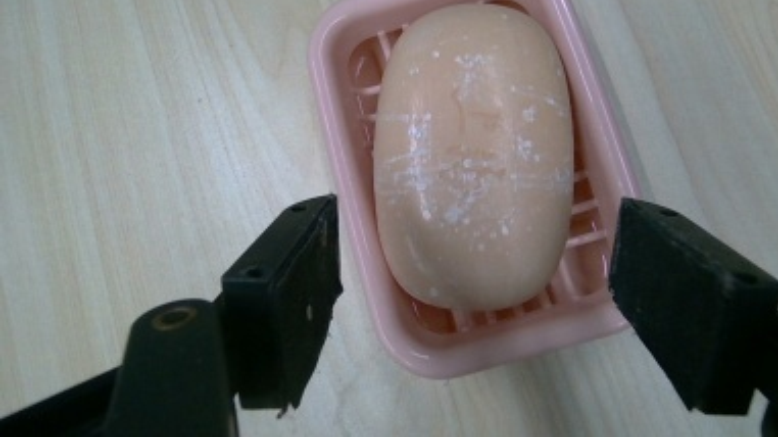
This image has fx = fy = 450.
Determine the physical width of the peach-coloured oval soap bar. Answer: 5.6 centimeters
wondering how long the peach-coloured oval soap bar is Answer: 8.9 centimeters
Give me the depth of the peach-coloured oval soap bar. Answer: 12.0 centimeters
